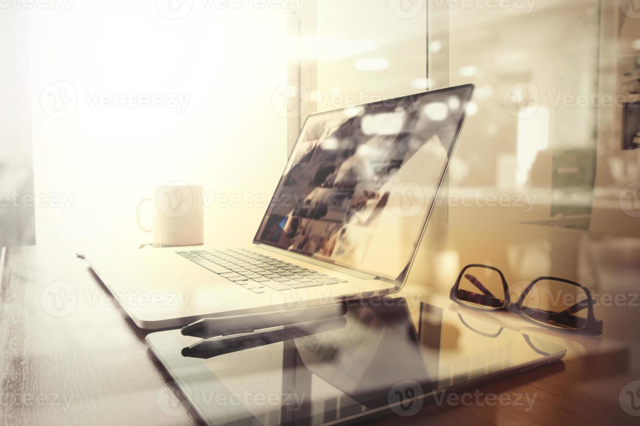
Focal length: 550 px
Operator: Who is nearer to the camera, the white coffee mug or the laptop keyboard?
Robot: the laptop keyboard
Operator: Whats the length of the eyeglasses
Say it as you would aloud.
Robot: five inches
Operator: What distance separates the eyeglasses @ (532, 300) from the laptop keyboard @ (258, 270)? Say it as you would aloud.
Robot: ten inches
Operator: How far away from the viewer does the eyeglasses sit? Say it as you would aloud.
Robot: twenty inches
